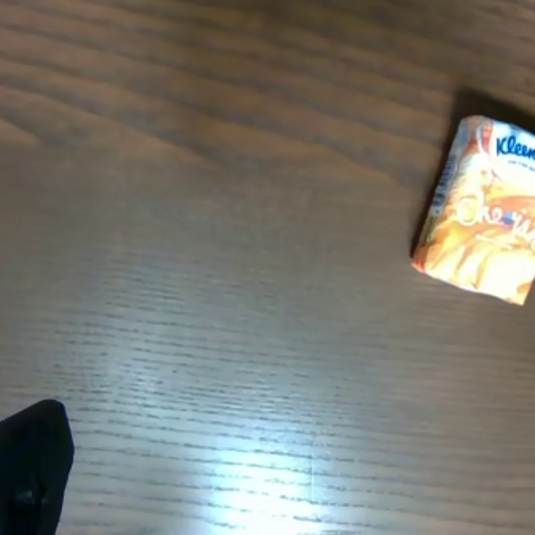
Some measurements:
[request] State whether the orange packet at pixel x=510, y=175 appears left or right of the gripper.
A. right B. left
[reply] A
